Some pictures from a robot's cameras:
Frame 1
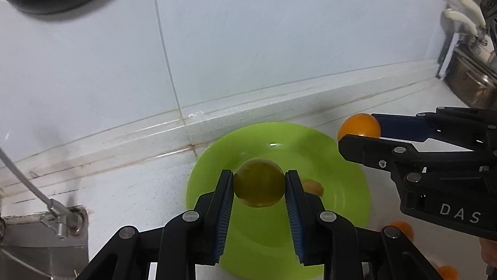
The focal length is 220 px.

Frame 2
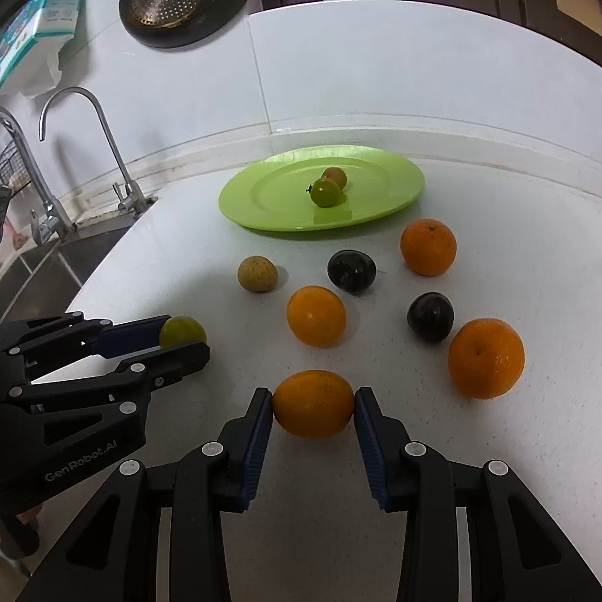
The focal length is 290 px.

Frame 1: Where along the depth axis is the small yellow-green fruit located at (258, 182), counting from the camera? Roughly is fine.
The camera is 11cm from the small yellow-green fruit located at (258, 182).
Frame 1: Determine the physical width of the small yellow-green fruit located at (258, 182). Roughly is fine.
Somewhere near 3cm.
